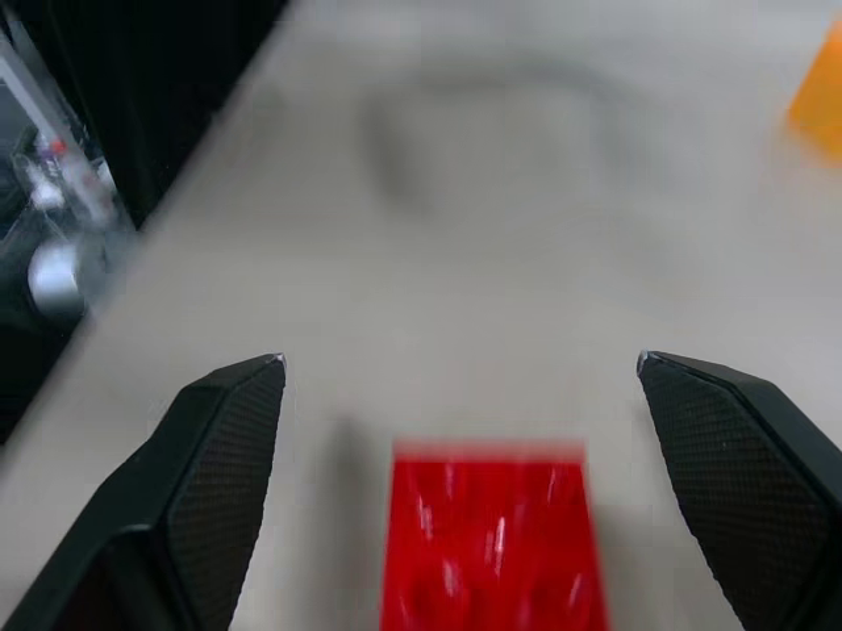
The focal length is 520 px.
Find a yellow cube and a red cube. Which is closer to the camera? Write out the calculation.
Yellow cube: pixel (820, 78), depth ≈ 18.0 cm
Red cube: pixel (495, 540), depth ≈ 8.4 cm
Depths: 8.4 < 18.0
Closer: red cube
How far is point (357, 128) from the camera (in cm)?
20.9
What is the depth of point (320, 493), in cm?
11.5
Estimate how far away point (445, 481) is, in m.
0.091
